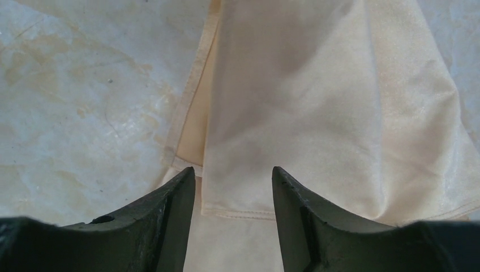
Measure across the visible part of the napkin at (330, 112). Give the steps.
True size ≈ 19.6 cm
Endpoints: (210, 112), (461, 112)
Apparent size = 461 - 210 = 251 px
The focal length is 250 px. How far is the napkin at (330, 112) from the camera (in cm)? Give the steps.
Depth = focal length · true size / apparent size = 250 · 19.6 / 251 = 19.5 cm
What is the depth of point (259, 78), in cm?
17.1
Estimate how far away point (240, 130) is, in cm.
17.6
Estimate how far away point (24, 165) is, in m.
0.163
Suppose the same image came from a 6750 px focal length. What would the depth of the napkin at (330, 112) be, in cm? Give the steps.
Depth = focal length · true size / apparent size = 6750 · 19.6 / 251 = 527.1 cm
